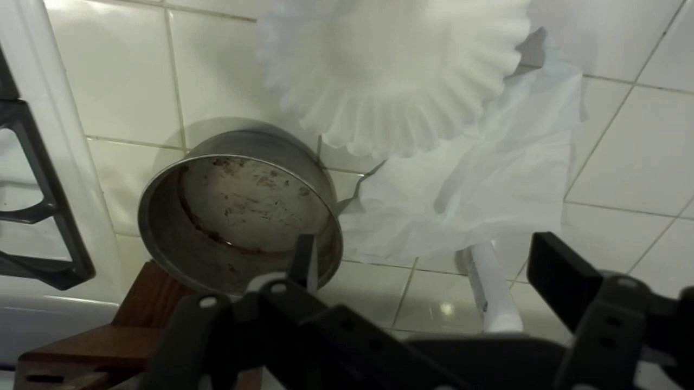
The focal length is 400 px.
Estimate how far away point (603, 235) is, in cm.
38.3
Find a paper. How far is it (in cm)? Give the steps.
Location: (473, 191)
Edges: (388, 258), (579, 112)
Span in the image = √((579 − 388)² + (258 − 112)²) = 240 px
Physical span ≈ 19.5 cm
Depth = focal length × physical span / span in the image = 400 × 19.5 / 240 = 32.5 cm
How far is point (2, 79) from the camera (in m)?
0.305
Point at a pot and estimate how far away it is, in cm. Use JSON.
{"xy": [242, 196], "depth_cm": 36.1}
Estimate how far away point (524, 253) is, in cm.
40.2
